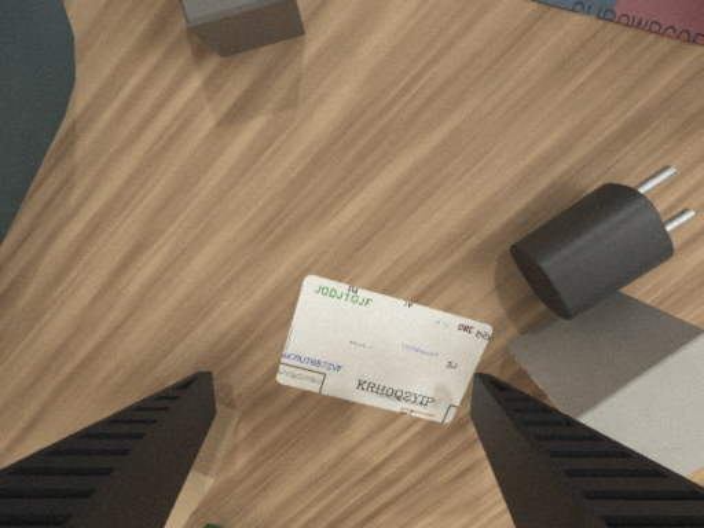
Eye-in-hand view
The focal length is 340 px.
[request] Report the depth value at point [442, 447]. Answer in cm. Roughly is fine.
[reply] 17
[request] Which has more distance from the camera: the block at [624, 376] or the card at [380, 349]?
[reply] card
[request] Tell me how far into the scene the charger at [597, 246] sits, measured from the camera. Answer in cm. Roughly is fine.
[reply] 12
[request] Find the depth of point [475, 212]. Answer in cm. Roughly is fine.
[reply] 14
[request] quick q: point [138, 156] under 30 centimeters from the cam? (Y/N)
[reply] Y.
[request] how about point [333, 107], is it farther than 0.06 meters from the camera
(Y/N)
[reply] Y.
